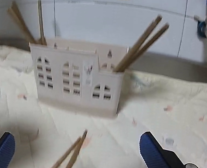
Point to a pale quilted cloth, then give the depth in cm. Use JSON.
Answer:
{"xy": [104, 148], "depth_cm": 28.3}

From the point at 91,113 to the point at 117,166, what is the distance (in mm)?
135

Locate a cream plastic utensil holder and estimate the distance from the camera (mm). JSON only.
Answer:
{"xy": [76, 80], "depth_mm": 320}

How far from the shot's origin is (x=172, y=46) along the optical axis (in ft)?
1.301

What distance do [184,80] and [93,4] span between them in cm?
29.7

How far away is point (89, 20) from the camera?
40.0 centimetres

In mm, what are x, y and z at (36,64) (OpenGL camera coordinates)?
(-137, 41, -329)

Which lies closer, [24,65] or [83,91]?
[83,91]

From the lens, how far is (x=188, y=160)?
26.5 centimetres

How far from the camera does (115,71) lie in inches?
12.05

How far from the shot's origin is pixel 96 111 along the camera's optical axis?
1.149 feet

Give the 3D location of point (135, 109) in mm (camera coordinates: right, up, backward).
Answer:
(75, -59, -388)

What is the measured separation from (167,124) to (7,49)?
1.517ft

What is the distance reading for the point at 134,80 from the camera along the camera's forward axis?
16.41 inches

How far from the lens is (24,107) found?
0.353 m

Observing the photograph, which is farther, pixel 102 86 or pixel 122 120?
pixel 122 120

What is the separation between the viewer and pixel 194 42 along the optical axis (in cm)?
38.0

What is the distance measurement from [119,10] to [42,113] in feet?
0.984

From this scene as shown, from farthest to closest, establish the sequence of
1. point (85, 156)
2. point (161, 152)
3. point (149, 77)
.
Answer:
1. point (149, 77)
2. point (85, 156)
3. point (161, 152)
